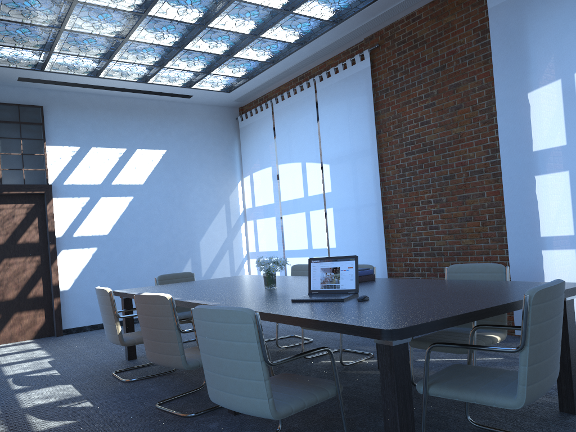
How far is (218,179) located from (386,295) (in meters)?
6.89

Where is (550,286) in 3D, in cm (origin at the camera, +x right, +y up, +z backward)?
(125, -24, -238)

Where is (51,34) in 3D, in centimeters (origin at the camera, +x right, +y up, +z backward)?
(-293, 250, -618)

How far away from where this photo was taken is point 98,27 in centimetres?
609

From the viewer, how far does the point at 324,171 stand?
7853 millimetres

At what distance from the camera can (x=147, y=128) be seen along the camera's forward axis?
9.02 metres

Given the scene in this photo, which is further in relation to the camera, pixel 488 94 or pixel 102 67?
pixel 102 67

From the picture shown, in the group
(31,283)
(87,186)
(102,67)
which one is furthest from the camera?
(87,186)

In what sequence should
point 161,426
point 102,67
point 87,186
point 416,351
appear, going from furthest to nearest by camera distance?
point 87,186, point 102,67, point 416,351, point 161,426

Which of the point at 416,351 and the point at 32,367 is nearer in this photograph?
the point at 416,351

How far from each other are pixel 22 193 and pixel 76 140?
1.23 m

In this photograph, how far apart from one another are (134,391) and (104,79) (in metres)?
5.36

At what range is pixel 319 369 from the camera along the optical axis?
4.68 m

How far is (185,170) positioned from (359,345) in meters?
5.30

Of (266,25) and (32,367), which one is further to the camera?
(266,25)

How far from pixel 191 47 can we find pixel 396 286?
4815 millimetres

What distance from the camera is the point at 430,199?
627 cm

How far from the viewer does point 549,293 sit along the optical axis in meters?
2.39

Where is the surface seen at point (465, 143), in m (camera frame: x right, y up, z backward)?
(2.06, 1.07, -5.80)

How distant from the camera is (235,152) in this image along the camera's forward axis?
10.0 m

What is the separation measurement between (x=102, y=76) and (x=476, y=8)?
5.45 metres

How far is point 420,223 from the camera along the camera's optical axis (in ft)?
21.1

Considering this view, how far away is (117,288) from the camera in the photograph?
8.58m
